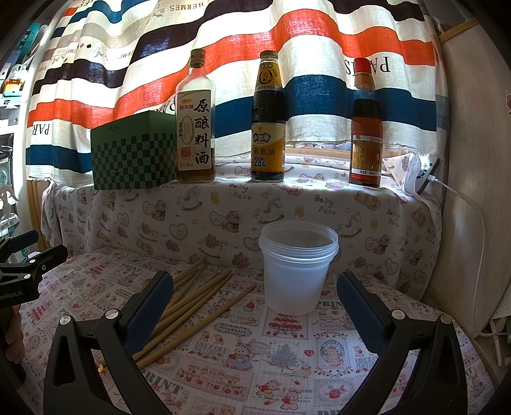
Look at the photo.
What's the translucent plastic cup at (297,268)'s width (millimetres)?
76 mm
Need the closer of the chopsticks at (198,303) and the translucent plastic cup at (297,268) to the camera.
The translucent plastic cup
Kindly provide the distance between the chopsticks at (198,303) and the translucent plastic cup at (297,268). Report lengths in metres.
0.145 m
